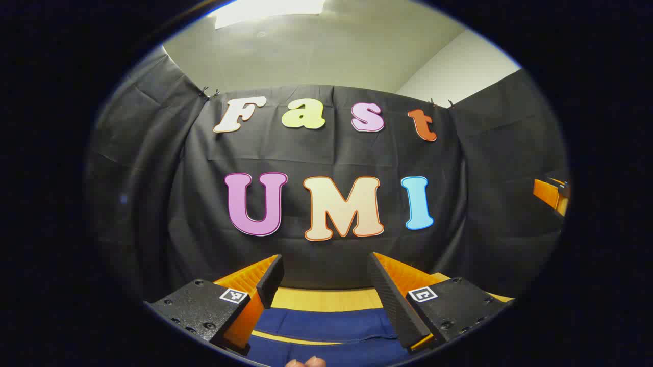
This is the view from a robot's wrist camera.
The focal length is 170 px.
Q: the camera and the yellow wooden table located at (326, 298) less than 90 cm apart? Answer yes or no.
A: Yes.
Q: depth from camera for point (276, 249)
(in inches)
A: Approximately 25.1 in.
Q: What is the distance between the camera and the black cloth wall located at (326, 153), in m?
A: Approximately 0.672 m.
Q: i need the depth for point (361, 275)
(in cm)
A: Approximately 63.4 cm.
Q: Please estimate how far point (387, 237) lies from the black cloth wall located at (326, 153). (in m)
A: Approximately 0.498 m.
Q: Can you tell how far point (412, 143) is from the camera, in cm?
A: Approximately 69.7 cm.
